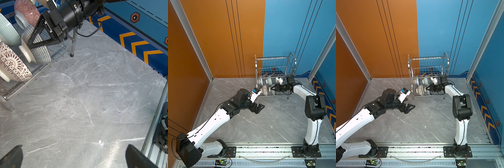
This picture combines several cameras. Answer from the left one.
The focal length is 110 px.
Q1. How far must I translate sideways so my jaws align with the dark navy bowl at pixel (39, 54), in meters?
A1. Left: 0.097 meters.

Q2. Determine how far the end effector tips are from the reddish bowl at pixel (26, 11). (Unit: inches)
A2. ~15.7 inches.

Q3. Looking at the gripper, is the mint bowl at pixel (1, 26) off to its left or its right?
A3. Left.

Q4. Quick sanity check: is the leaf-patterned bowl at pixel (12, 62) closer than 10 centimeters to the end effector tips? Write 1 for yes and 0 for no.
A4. 0

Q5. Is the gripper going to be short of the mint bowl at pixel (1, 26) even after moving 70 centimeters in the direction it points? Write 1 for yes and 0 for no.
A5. 0

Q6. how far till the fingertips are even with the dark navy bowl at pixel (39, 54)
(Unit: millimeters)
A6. ~244 millimeters.

